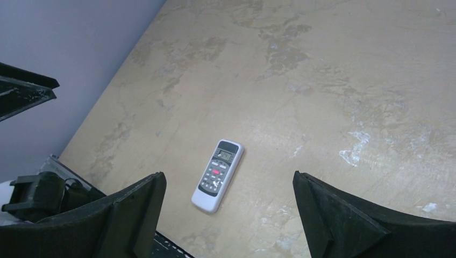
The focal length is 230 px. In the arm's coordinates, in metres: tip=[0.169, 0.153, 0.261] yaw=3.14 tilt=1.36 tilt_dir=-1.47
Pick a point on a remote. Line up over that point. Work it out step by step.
Remote: pixel (223, 161)
Where the gripper would land: (301, 226)
Gap right in the image: about -0.121 m
Gap up in the image: about 0.118 m
Image right, in the arm's axes = (cos(yaw), sin(yaw)) = (cos(3.14), sin(3.14)) = (-1.000, 0.002)
Image up, in the arm's axes = (-sin(yaw), cos(yaw)) = (-0.002, -1.000)
Move = gap right * image right + gap up * image up = -0.121 * (-1.000, 0.002) + 0.118 * (-0.002, -1.000) = (0.121, -0.118) m
Goal = tip + move = (0.169, 0.153) + (0.121, -0.118) = (0.290, 0.035) m
Distance to move = sqrt(0.121^2 + (-0.118)^2) = 0.169 m
Lined up to begin with (within 0.02 m)? 0.169 >= 0.02, so no
